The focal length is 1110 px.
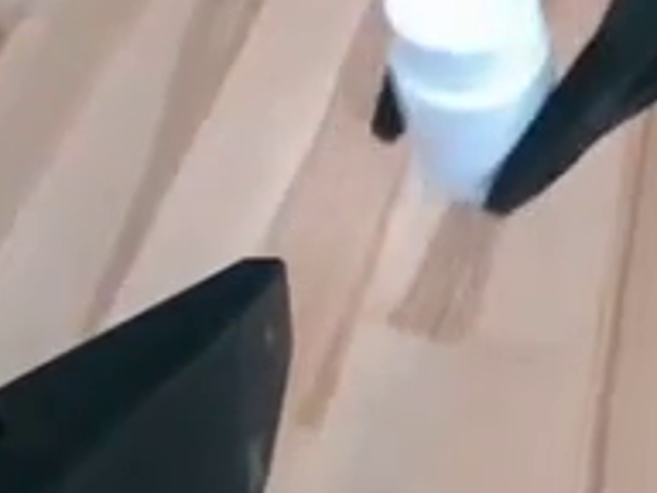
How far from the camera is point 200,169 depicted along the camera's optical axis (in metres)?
0.466

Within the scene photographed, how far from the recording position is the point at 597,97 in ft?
0.894

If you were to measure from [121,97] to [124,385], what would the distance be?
1.351ft

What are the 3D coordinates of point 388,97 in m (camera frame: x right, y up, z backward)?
(0.017, 0.040, -0.301)

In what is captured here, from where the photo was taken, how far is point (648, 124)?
19.49 inches

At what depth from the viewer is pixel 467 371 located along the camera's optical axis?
0.426 m

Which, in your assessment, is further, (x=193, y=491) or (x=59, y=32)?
(x=59, y=32)

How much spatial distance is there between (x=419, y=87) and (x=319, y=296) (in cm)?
18.4

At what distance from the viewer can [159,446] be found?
0.082 meters

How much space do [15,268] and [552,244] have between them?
0.205m

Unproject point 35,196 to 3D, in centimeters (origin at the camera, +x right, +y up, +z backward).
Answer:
(-10.8, 2.0, -45.4)

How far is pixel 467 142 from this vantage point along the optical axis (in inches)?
10.88

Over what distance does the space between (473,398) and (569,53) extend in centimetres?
18.4

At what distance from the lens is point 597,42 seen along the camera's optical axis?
10.70 inches

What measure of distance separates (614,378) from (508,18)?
0.219 m

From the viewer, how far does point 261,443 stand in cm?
10.2

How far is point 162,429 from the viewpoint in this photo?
8.2cm

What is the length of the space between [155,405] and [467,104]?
0.632 ft

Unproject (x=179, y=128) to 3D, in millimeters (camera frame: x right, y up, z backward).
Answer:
(-58, 50, -476)
